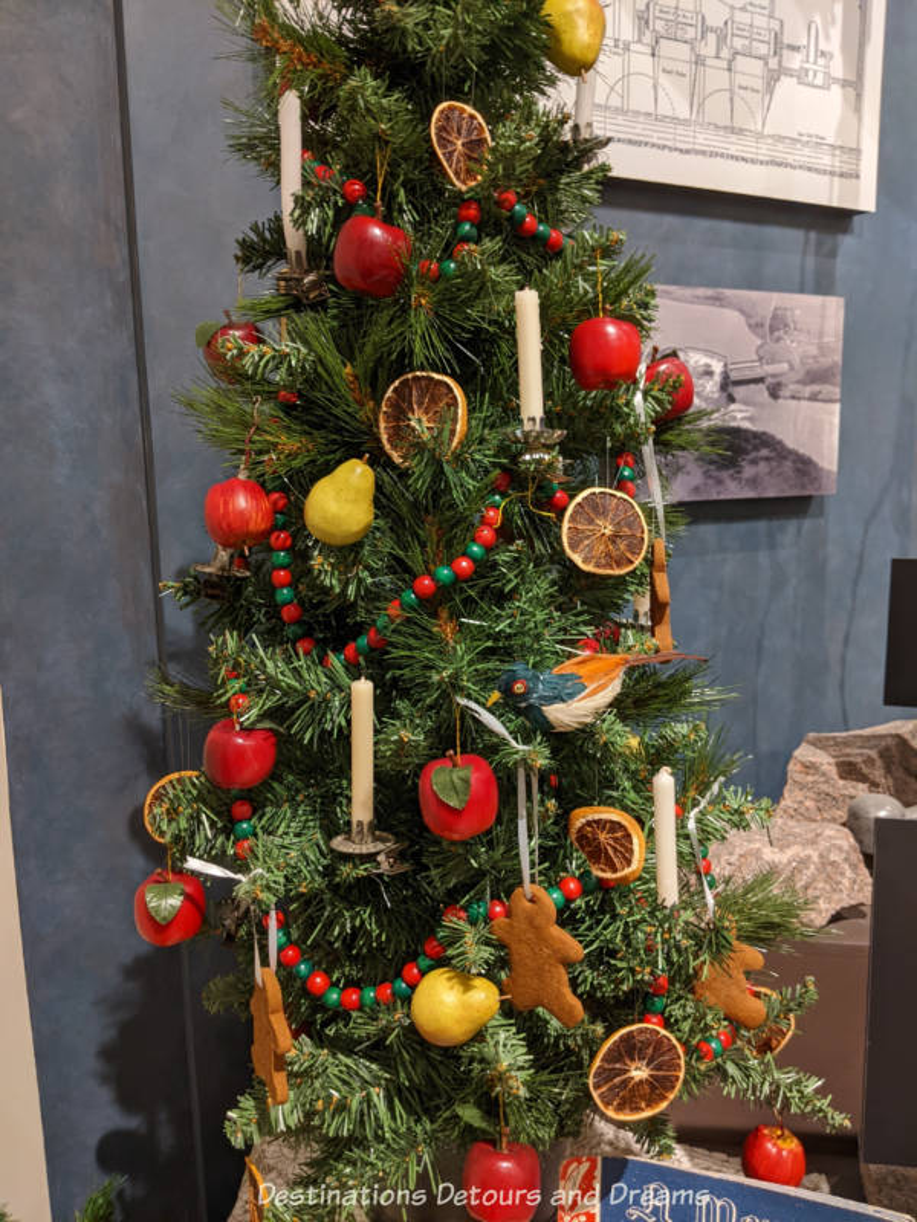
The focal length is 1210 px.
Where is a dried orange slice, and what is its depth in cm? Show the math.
Position in the image: (636, 1073)
Edges: (602, 1111), (671, 1033)
Span in the image = √((671 - 602)² + (1111 - 1033)²) = 104 px
Real span ≈ 6.7 cm
Depth = focal length · real span / span in the image = 1210 · 6.7 / 104 = 78.0 cm
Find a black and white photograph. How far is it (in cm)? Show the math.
Position in the image: (757, 390)
Edges: (742, 290), (775, 495)
Span in the image = √((775 - 742)² + (495 - 290)²) = 208 px
Real span ≈ 25.2 cm
Depth = focal length · real span / span in the image = 1210 · 25.2 / 208 = 146.6 cm
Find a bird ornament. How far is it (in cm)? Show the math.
Position in the image: (572, 688)
Edges: (488, 706), (705, 659)
Span in the image = √((705 - 488)² + (706 - 659)²) = 222 px
Real span ≈ 13.8 cm
Depth = focal length · real span / span in the image = 1210 · 13.8 / 222 = 75.2 cm
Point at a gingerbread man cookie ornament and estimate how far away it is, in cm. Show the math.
Position in the image: (538, 956)
Edges: (518, 888), (564, 1025)
Span in the image = √((564 - 518)² + (1025 - 888)²) = 145 px
Real span ≈ 9.1 cm
Depth = focal length · real span / span in the image = 1210 · 9.1 / 145 = 75.9 cm
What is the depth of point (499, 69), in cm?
80.9
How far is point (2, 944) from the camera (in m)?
0.989
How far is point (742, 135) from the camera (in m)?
1.398
